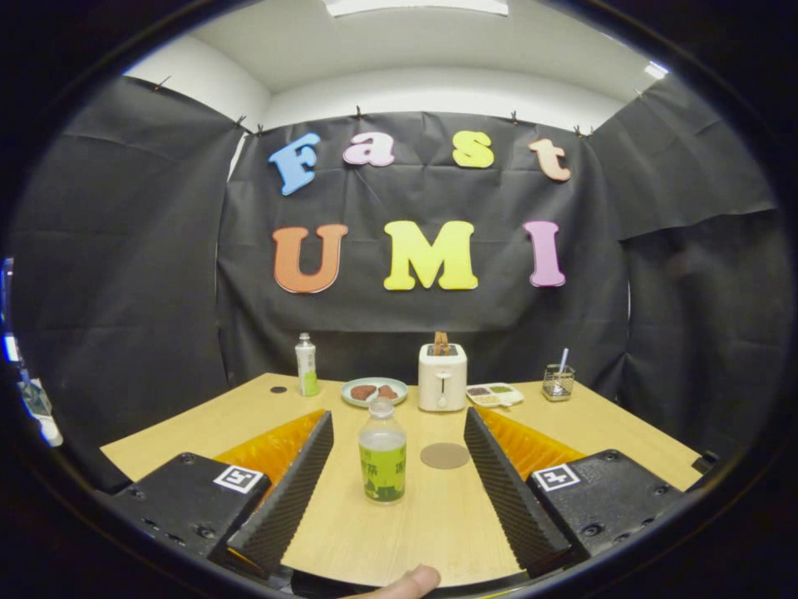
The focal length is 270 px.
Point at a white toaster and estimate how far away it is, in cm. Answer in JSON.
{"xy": [444, 368], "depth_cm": 61.3}
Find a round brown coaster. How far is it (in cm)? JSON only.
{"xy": [444, 456], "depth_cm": 41.8}
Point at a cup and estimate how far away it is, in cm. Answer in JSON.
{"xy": [558, 379], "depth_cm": 63.4}
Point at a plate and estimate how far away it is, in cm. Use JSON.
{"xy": [377, 381], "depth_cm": 83.8}
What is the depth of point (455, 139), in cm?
100.1
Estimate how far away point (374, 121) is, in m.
1.013
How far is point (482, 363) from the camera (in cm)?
93.3
